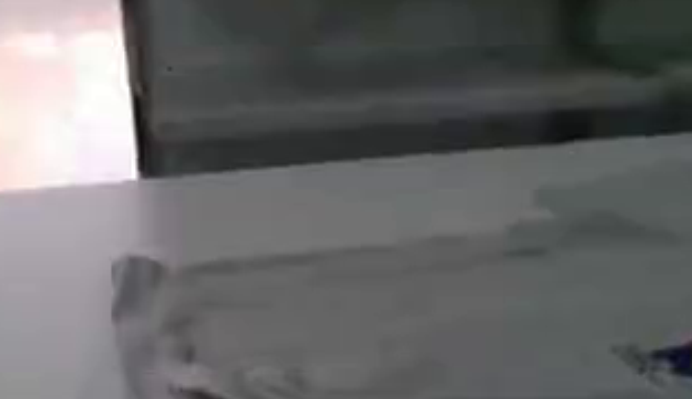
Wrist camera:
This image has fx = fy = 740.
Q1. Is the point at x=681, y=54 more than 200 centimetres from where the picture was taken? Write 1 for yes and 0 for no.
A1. 0

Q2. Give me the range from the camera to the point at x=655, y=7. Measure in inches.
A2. The camera is 65.4 inches from the point at x=655, y=7.

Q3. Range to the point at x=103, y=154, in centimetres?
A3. The point at x=103, y=154 sits about 175.6 centimetres away.

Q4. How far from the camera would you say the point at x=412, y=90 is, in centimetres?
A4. Estimated at 137.0 centimetres.

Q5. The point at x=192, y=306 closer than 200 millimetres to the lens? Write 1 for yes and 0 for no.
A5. 0

